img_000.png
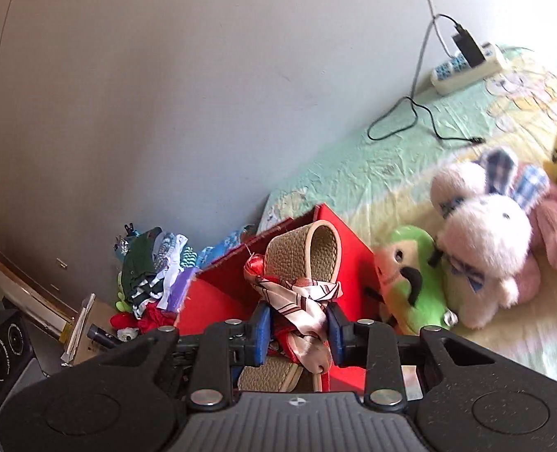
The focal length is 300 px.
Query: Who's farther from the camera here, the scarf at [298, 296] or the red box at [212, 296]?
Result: red box
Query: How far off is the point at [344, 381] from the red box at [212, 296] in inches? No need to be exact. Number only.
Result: 14
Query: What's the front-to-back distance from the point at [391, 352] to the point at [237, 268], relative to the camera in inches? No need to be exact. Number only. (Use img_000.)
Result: 17
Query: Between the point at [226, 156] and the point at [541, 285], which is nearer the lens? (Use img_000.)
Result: point at [541, 285]
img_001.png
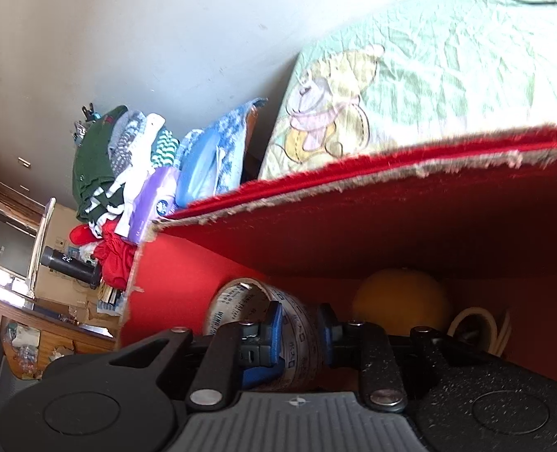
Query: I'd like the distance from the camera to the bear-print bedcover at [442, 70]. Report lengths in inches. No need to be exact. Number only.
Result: 10
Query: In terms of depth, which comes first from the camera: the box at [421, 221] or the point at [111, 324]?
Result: box at [421, 221]
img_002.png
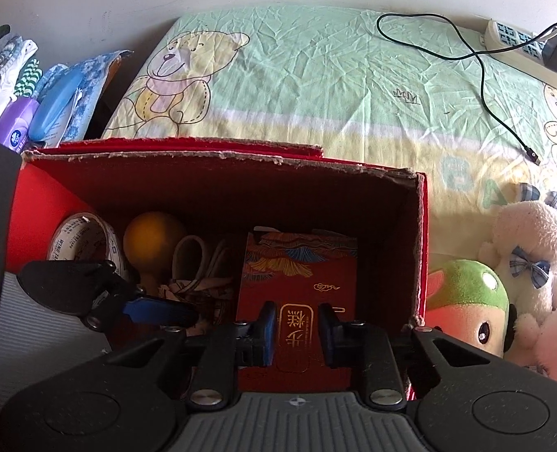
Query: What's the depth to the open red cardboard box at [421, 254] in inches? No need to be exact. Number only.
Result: 5
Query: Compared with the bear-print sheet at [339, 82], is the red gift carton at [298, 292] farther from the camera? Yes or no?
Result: no
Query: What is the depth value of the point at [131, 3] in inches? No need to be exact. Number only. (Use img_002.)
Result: 17
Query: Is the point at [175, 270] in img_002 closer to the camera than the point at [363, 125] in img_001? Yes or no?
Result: yes
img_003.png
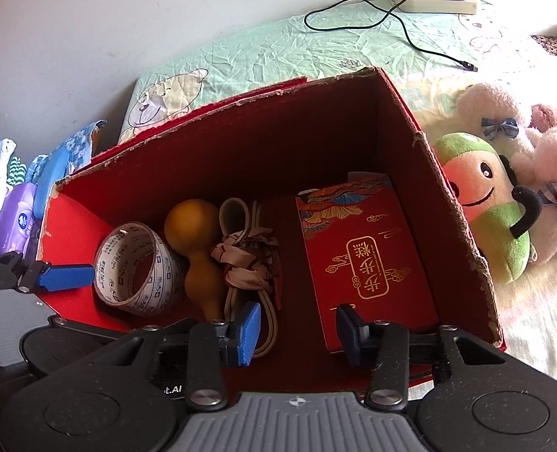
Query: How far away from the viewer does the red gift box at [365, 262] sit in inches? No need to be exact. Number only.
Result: 9
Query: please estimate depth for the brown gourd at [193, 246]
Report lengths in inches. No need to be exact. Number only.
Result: 11
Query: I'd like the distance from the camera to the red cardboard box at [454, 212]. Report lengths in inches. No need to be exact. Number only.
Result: 5
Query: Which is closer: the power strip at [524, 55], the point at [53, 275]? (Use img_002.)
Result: point at [53, 275]
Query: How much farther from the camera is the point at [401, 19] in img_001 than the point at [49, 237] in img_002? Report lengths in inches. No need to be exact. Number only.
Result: 4
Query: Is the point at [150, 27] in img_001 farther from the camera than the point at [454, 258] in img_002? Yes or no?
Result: yes
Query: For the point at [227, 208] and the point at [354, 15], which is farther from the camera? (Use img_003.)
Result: point at [354, 15]
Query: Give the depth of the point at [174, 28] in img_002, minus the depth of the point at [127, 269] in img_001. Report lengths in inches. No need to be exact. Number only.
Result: -4
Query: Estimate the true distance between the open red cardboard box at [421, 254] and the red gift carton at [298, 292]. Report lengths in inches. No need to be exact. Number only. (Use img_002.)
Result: 4
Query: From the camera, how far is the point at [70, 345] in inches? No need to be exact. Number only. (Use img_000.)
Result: 45
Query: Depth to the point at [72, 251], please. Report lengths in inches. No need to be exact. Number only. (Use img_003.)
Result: 9
